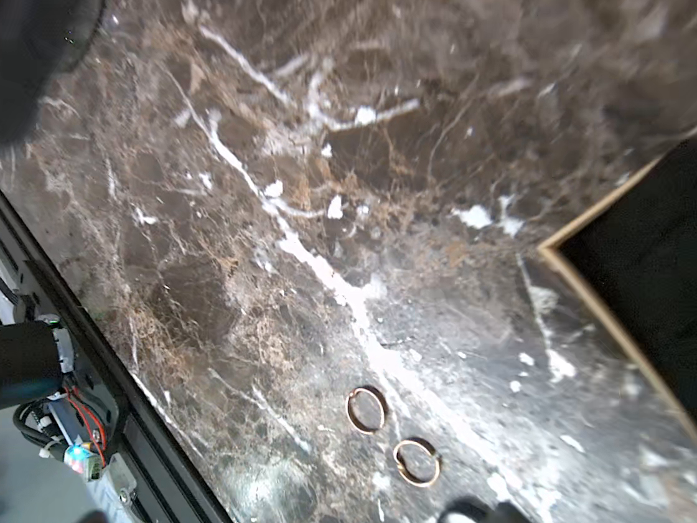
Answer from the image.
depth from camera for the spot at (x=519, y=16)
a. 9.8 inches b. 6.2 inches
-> b
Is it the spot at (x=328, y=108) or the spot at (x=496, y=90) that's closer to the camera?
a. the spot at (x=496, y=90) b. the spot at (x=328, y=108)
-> a
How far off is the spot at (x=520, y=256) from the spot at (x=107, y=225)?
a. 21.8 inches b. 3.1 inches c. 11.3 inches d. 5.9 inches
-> c
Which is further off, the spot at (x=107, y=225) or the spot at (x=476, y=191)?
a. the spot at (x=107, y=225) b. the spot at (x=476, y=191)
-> a
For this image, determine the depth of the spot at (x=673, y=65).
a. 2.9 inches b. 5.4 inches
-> b
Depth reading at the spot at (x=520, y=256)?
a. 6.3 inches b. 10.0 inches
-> a
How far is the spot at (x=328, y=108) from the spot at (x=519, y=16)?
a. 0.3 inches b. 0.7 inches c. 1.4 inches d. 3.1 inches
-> d
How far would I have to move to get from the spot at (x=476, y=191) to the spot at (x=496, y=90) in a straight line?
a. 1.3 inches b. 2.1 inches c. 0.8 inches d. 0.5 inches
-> a
